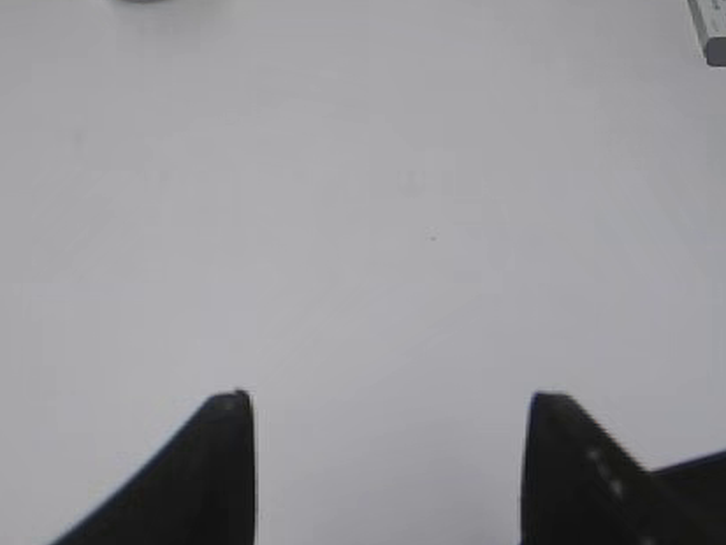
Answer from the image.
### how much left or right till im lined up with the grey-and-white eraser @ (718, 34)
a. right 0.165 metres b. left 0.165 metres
a.

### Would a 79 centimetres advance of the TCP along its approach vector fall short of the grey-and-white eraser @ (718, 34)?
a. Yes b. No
b.

